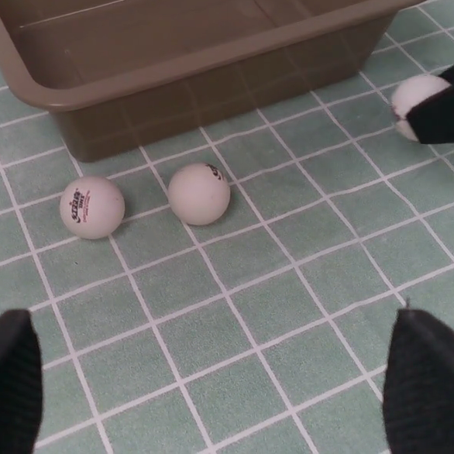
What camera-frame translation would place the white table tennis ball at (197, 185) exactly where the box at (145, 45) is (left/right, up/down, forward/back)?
0.04 meters left, 0.11 meters up, 0.14 meters forward
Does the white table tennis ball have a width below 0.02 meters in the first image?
nope
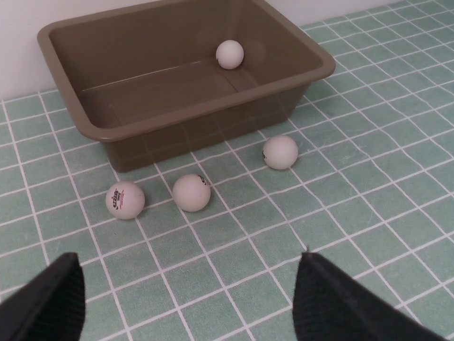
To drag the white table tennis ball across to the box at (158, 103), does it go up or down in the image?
up
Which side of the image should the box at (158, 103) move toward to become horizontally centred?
right
